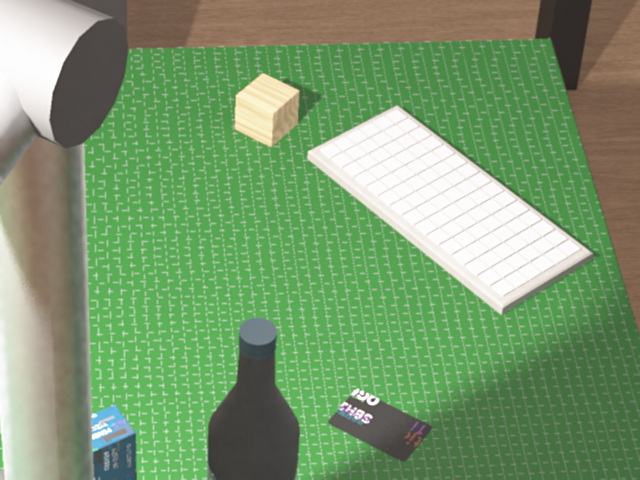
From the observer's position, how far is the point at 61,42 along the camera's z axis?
125.5 centimetres

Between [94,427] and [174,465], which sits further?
[174,465]

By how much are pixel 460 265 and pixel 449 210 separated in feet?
0.263

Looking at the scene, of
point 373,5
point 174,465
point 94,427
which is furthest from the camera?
point 373,5

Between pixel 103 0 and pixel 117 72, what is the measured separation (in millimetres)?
1812

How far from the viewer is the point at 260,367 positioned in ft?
5.358

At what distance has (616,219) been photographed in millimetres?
3433

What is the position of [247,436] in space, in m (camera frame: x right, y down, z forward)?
(-0.058, 0.158, 1.668)

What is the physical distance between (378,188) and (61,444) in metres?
0.752

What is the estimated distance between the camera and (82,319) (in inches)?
56.81

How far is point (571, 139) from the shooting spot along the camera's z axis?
2.287 meters

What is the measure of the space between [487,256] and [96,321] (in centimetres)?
40.4

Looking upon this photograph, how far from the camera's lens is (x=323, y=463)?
192.5cm

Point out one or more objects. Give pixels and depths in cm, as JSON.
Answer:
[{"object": "keyboard", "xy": [450, 209], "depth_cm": 216.7}, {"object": "cube", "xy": [266, 110], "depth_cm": 222.2}]

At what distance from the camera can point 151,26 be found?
3.754 metres

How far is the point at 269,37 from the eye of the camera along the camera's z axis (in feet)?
12.295

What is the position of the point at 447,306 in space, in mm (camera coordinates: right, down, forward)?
(128, 67, 2085)

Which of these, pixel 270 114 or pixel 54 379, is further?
pixel 270 114
